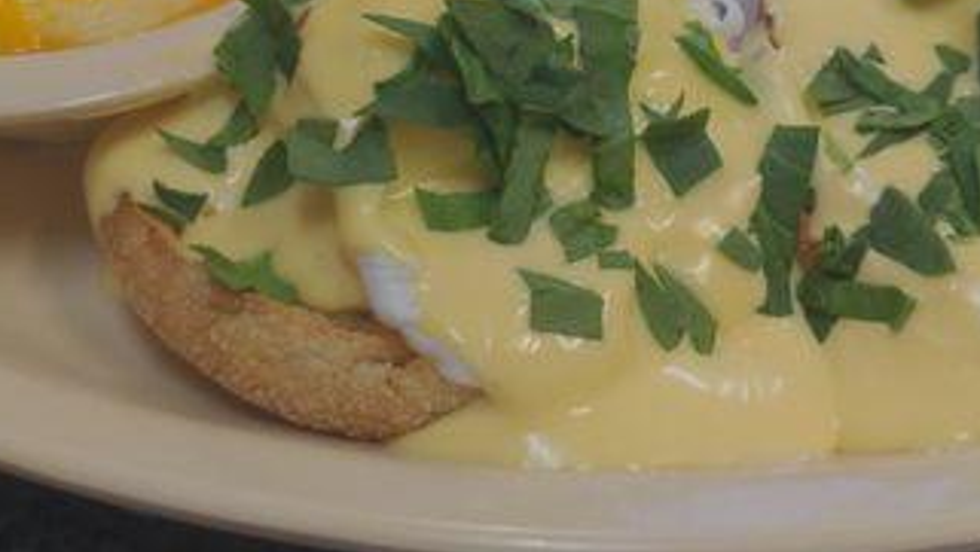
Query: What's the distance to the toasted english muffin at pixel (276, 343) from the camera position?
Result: roughly 32.1cm
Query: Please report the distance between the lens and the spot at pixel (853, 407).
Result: roughly 32.3cm
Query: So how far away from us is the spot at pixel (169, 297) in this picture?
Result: roughly 33.0cm
